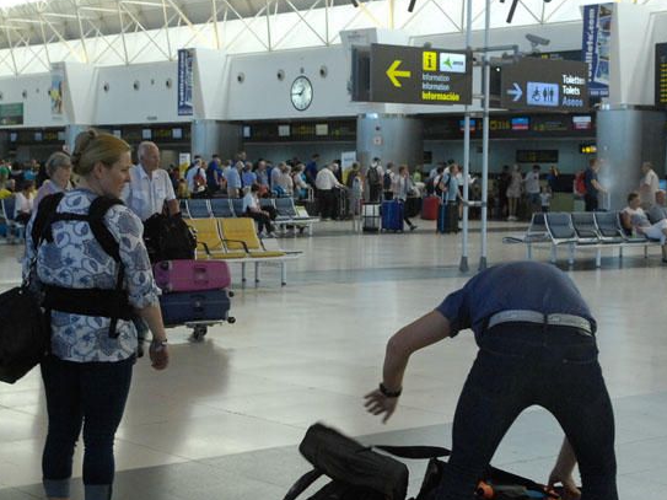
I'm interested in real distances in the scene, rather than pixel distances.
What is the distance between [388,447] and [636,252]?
19416mm

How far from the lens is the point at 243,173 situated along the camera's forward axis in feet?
100

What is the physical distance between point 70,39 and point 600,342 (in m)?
42.3

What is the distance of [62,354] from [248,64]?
3594 cm

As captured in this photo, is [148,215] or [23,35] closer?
[148,215]

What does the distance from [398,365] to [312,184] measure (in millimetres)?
32405

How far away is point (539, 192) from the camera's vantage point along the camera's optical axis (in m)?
33.5

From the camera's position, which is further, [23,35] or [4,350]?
[23,35]

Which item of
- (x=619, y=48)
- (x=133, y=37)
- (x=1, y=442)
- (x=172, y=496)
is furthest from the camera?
(x=133, y=37)

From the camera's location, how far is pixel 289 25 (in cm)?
4010

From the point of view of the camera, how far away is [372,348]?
10351 mm

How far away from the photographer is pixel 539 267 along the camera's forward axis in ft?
13.4

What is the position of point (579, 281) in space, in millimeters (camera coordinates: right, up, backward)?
(3399, -440, -16779)

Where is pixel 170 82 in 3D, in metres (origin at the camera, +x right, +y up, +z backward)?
(-5.71, 5.84, -42.11)

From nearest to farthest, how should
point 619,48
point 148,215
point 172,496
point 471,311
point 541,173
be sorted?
point 471,311 < point 172,496 < point 148,215 < point 619,48 < point 541,173

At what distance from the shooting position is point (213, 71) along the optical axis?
40.2 meters

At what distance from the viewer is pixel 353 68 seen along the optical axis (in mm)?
17321

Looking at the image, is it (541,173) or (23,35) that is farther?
(23,35)

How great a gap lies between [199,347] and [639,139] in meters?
22.0

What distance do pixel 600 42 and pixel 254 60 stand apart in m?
13.5

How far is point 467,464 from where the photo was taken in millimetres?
3932

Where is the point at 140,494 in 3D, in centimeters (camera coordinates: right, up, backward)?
(-89, -112, -559)

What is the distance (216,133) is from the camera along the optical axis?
40859mm
